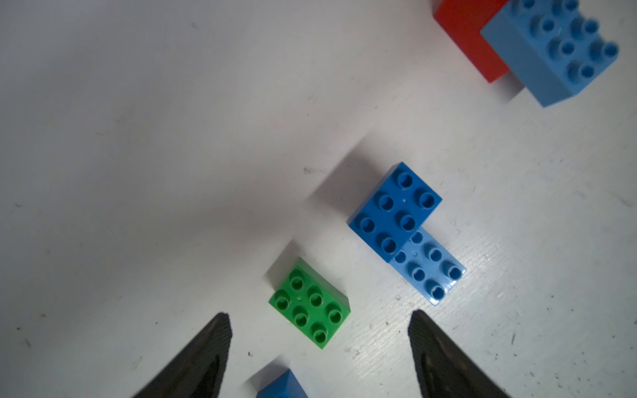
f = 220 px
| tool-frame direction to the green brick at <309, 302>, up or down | down |
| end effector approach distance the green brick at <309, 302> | 40 mm |
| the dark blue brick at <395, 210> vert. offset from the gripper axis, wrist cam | up by 21 mm |
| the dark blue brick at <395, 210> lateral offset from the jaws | right by 46 mm |
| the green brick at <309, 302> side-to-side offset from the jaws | left by 5 mm |
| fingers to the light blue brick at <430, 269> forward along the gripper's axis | 50 mm |
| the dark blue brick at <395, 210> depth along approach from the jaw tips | 52 mm |
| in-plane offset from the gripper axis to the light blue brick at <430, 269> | right by 76 mm and down by 21 mm |
